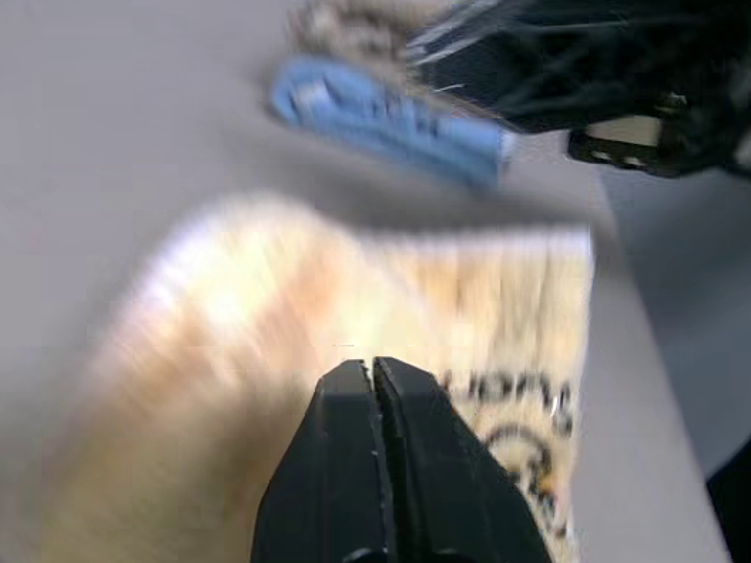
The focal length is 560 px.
The blue towel — real length? In inches, please. A rough figure will do.
6 inches
Tell me the distance from the camera to the blue towel. In inches, please. A rough figure will do.
14 inches
Check whether the width of the blue towel is under 0.66 inches.
No
